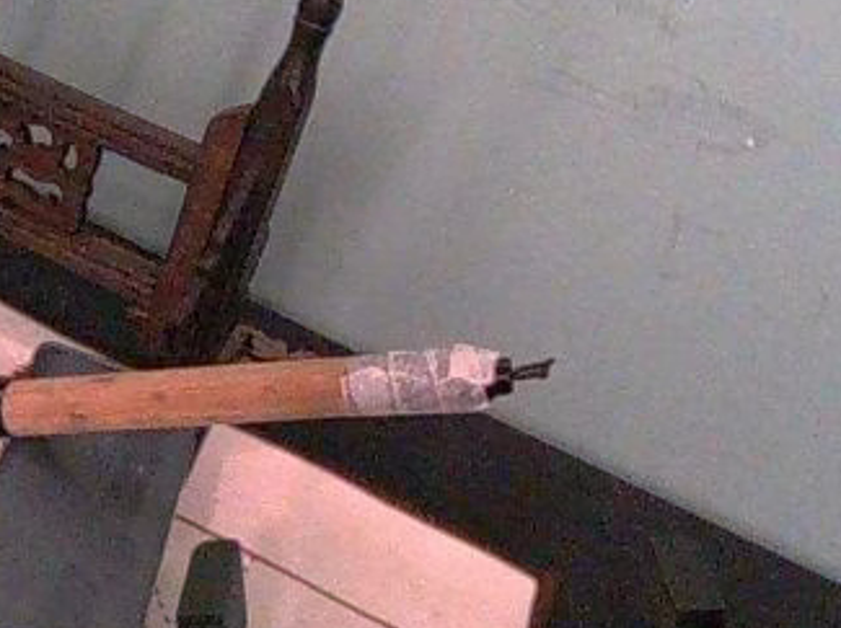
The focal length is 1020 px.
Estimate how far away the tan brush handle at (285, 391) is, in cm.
23.2
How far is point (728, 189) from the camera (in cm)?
39.3
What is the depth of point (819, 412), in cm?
41.4
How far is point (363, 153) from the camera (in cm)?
42.8
